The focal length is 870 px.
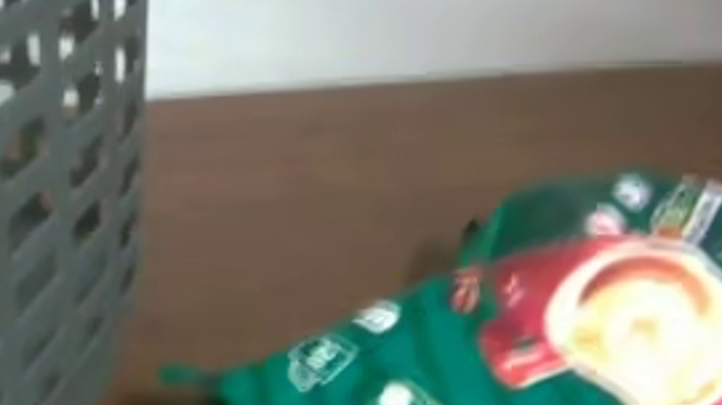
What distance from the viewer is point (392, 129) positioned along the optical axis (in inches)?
22.48

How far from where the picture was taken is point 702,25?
67.4 centimetres

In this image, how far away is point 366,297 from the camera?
0.414 metres

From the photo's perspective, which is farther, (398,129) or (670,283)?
(398,129)

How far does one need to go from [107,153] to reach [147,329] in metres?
0.126

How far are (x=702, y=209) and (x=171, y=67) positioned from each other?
1.248ft

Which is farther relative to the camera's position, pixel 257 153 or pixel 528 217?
pixel 257 153

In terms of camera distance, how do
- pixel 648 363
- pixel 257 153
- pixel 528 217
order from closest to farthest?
pixel 648 363 → pixel 528 217 → pixel 257 153

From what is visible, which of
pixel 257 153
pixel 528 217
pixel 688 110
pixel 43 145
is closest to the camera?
pixel 43 145

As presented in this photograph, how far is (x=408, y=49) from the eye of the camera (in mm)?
634

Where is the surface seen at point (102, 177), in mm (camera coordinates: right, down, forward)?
(-86, -8, 280)

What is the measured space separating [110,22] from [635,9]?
481 millimetres

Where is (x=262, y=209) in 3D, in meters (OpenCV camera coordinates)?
(-0.056, 0.004, 0.480)

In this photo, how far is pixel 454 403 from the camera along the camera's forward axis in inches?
9.64

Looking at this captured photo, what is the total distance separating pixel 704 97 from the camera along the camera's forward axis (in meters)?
0.632

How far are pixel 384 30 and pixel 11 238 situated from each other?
1.392 feet

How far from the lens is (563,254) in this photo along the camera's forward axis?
0.287 metres

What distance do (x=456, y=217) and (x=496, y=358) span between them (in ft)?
0.742

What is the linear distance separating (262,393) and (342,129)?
0.333 metres

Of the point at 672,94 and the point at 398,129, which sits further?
the point at 672,94

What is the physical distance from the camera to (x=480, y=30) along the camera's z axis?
2.095ft

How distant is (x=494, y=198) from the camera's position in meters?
0.501

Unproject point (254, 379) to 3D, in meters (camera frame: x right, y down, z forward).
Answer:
(-0.032, 0.053, 0.257)
